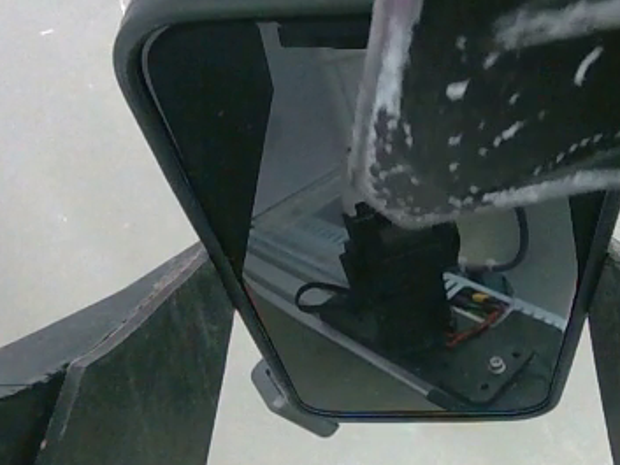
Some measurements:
Pixel [429, 186] and the phone located at [208, 139] differ in depth, and the closer of them is pixel [429, 186].
Measured from the camera, pixel [23, 367] is 0.087 m away.
Pixel [278, 258] is at a depth of 0.142 m.
Going straight from the phone located at [208, 139] to pixel [23, 367] covers 0.040 m.
